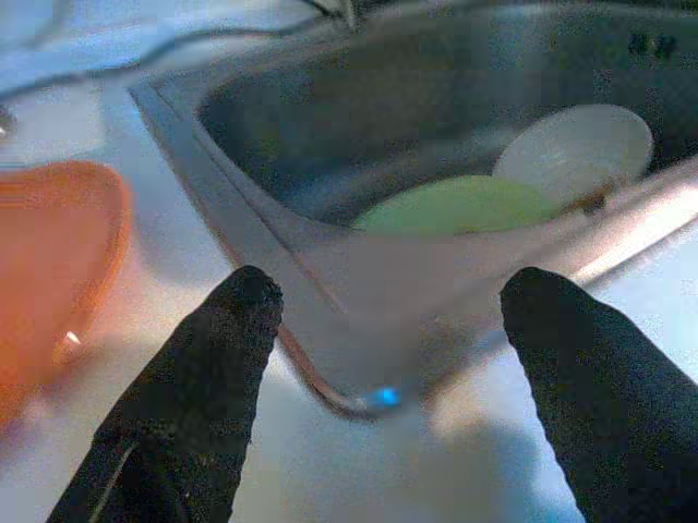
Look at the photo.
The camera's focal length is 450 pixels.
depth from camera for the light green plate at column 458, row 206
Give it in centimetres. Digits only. 48.2
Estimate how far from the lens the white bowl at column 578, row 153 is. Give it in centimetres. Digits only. 50.2
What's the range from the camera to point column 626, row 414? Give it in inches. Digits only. 2.4
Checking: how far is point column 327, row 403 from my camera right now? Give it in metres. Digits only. 0.133
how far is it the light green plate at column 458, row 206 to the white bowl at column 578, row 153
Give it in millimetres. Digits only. 160
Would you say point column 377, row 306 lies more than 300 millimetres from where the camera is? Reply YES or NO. NO
